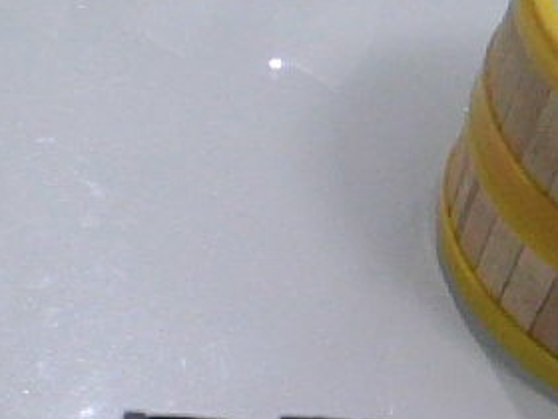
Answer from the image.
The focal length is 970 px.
Depth to the spot at pixel (152, 266), please. (in m)
=> around 0.410 m
how far away is the spot at pixel (315, 396) from the camera in this shot
(in m)
=> around 0.372 m
Does the spot at pixel (485, 276) or the spot at pixel (98, 80) sit farther from the camera?
=> the spot at pixel (98, 80)
How far is the spot at pixel (128, 372) from where the picture was taken? (in m)
=> around 0.369 m
Looking at this photo, what's the depth of the spot at pixel (218, 296)? (in m)
=> around 0.402 m
distance from camera to the spot at pixel (160, 342)? (in m)
=> around 0.381 m
Give me the direct distance from the spot at pixel (218, 296) to the spot at pixel (315, 396). (in m)
=> around 0.061 m
